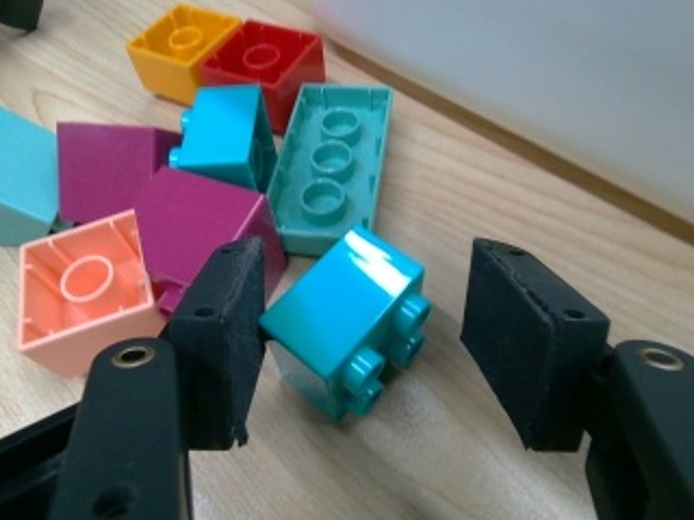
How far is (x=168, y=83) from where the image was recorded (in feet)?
0.561

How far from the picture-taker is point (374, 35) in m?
0.163

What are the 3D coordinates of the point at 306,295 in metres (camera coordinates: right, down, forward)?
(-0.008, 0.007, 0.090)

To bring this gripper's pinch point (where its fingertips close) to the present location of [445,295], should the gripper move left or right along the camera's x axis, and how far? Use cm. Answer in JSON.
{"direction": "right", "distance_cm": 2.2}

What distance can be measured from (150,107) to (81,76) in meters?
0.044

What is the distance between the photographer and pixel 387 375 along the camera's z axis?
0.118 meters

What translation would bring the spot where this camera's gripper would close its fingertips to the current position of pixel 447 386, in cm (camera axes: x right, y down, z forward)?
(2.0, 2.4, 0.3)

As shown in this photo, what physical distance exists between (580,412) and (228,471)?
76 millimetres

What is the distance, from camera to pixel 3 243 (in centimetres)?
14.6

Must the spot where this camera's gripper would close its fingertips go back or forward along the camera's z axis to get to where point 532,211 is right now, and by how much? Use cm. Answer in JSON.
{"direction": "forward", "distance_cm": 3.1}

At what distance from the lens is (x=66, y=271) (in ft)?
0.373

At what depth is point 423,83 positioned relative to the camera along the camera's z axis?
16.1 centimetres

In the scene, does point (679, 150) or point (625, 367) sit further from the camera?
point (679, 150)

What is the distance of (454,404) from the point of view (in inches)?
4.46

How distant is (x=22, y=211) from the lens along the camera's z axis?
0.133 metres

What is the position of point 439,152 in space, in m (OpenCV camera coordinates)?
(0.031, -0.036, 0.159)

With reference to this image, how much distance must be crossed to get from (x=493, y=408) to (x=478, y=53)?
0.321ft

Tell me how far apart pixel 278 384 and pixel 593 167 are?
10.6cm

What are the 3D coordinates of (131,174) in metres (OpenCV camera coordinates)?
(-0.061, -0.024, 0.131)

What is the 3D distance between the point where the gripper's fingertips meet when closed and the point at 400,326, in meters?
0.023

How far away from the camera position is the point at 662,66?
0.342ft

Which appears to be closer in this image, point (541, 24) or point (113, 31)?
point (541, 24)

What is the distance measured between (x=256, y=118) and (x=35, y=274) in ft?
0.231

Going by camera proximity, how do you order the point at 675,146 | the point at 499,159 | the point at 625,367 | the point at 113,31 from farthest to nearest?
the point at 113,31 > the point at 499,159 > the point at 675,146 > the point at 625,367

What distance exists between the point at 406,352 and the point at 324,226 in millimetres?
44

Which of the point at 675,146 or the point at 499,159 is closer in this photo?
the point at 675,146

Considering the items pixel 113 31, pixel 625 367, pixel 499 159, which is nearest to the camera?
pixel 625 367
